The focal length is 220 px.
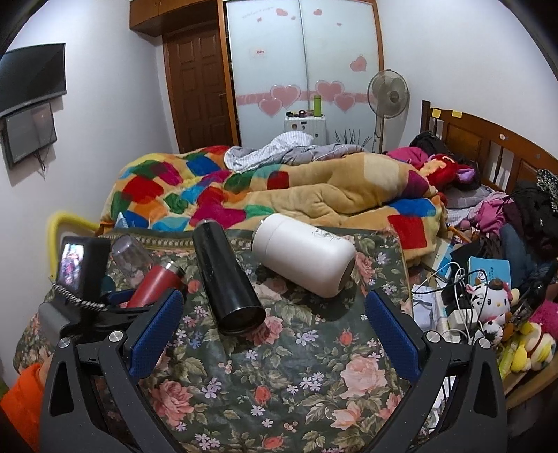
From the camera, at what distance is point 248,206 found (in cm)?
66.6

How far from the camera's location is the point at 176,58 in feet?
6.010

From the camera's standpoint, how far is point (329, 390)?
0.182 m

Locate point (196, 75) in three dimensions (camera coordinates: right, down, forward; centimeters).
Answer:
(-90.8, -188.1, 199.6)

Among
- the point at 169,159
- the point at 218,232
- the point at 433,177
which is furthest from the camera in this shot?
the point at 169,159

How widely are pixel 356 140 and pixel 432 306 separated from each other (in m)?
1.922

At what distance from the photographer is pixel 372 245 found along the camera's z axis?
0.396 metres

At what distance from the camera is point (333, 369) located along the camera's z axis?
20.1cm

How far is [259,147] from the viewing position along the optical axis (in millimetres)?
2017

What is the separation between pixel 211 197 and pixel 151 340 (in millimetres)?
624

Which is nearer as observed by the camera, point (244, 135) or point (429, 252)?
point (429, 252)

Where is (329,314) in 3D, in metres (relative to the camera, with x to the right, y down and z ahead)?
(0.075, 0.110, 0.260)

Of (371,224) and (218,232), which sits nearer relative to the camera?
(218,232)

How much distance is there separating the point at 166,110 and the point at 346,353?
2.995m

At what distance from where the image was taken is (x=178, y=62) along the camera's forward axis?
1.865 m

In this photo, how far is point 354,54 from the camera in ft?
4.639

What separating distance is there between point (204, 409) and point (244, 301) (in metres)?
0.142

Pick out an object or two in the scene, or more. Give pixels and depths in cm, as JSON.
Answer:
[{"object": "floral cloth", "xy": [279, 376], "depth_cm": 20.2}]
